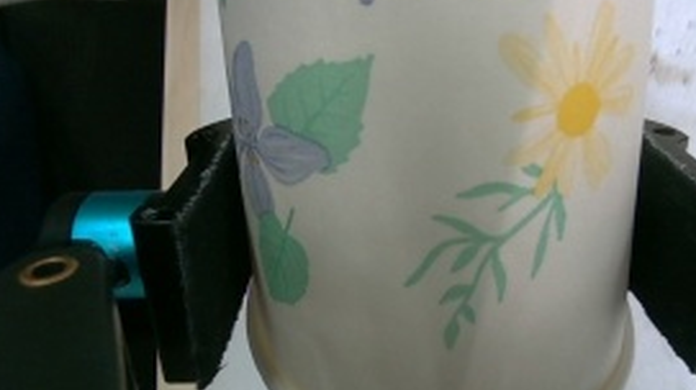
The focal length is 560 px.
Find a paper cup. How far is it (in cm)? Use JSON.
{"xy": [432, 134], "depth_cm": 7.0}
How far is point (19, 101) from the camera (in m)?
0.287
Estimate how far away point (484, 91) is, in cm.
6.9
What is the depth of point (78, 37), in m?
0.322
